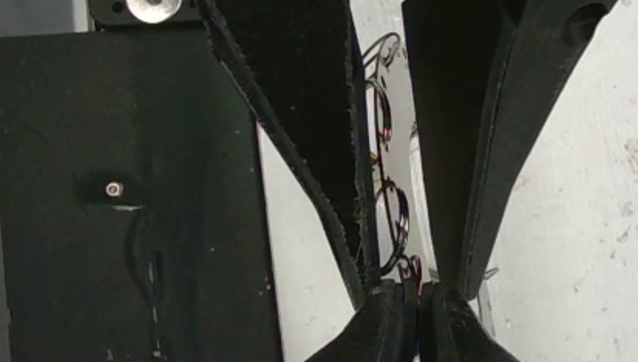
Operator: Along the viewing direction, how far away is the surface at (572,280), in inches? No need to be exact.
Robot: 15
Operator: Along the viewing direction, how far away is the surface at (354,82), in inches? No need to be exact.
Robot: 4
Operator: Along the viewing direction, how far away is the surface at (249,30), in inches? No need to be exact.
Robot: 4
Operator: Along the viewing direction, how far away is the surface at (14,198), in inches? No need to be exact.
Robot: 15
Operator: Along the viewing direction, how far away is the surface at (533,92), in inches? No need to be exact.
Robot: 4
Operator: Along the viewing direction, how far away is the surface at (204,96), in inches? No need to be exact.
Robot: 15
